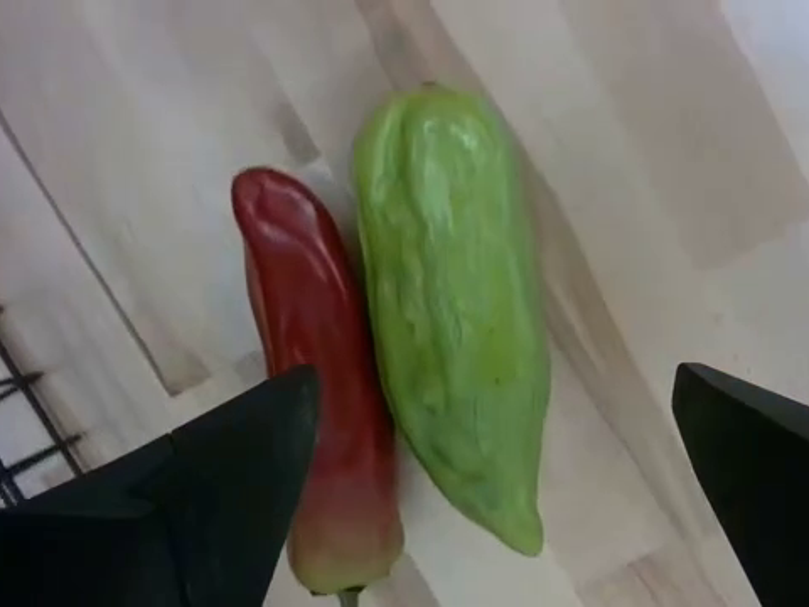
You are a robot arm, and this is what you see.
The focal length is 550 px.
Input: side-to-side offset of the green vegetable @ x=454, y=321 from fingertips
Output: 1.2 cm to the left
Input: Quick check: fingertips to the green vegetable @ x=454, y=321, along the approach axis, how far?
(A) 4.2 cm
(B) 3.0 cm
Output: B
